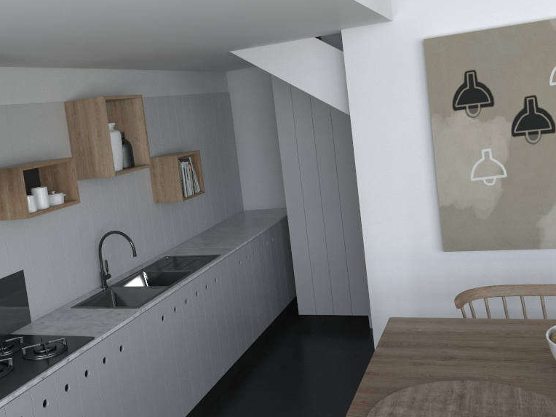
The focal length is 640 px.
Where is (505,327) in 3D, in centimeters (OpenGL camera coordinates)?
(92, -48, -274)

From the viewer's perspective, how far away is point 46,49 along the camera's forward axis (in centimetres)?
287

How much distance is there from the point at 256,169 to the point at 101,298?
2800mm

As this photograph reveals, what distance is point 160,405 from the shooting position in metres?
3.62

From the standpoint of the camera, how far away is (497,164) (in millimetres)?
3662

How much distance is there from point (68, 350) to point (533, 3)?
2.95m

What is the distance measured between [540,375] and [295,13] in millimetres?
1734

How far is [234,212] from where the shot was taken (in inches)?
247

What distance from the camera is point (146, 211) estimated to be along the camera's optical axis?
4.68 metres

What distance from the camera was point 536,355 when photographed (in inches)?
96.1

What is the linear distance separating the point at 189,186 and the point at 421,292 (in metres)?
1.88

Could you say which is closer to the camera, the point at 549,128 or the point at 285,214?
the point at 549,128

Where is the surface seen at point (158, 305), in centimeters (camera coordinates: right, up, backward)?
(-68, -55, -365)

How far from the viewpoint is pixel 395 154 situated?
3877 mm

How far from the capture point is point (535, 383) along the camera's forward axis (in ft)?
7.31

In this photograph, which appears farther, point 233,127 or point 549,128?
point 233,127

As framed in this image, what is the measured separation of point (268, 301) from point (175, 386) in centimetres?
169

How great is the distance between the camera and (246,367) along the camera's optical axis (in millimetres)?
4841

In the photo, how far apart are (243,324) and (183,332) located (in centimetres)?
97

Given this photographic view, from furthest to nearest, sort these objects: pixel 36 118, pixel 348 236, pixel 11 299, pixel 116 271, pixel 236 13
1. pixel 348 236
2. pixel 116 271
3. pixel 36 118
4. pixel 11 299
5. pixel 236 13

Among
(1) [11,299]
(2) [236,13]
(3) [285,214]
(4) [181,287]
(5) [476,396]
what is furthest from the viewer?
(3) [285,214]

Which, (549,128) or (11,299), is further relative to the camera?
(549,128)

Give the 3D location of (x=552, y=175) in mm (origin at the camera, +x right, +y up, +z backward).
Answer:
(1458, 179, -3590)
